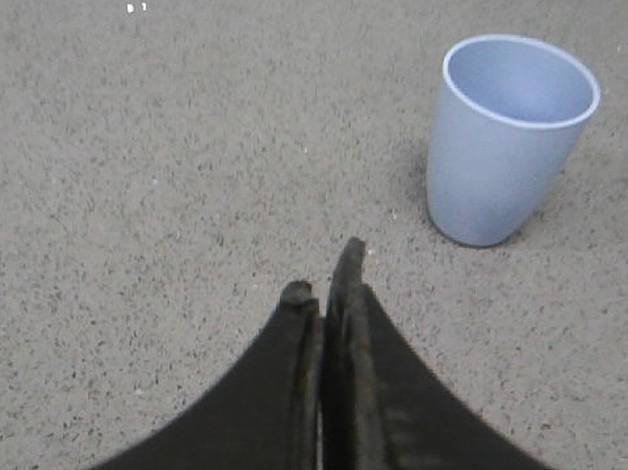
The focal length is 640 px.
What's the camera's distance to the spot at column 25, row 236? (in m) 0.363
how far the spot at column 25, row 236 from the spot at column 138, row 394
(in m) 0.120
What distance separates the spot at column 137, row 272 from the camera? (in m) 0.352
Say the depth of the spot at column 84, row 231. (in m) 0.368
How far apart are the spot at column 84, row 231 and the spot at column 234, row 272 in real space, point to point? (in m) 0.089
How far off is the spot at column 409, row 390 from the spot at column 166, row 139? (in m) 0.369
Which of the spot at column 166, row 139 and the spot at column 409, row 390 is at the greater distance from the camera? spot at column 166, row 139
